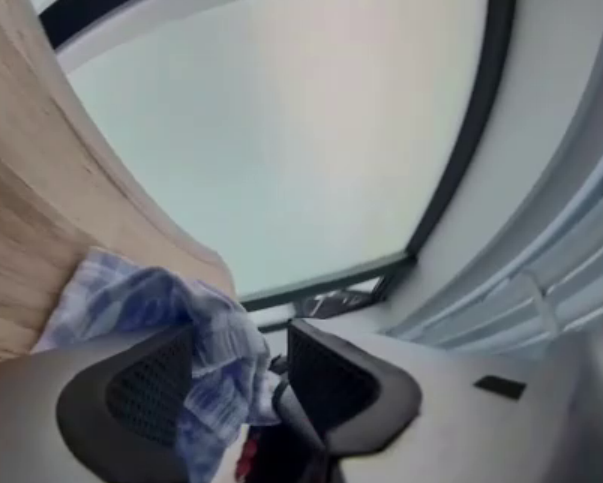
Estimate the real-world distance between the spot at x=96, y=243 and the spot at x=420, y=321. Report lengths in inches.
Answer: 105.4 inches
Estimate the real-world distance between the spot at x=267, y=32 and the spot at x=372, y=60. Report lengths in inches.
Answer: 12.0 inches
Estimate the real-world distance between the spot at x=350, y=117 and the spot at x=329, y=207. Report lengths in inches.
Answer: 16.8 inches
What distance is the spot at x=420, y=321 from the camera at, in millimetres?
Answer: 2270 millimetres
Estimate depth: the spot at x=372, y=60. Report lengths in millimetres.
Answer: 519 millimetres
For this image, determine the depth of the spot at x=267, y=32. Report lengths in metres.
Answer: 0.384 metres
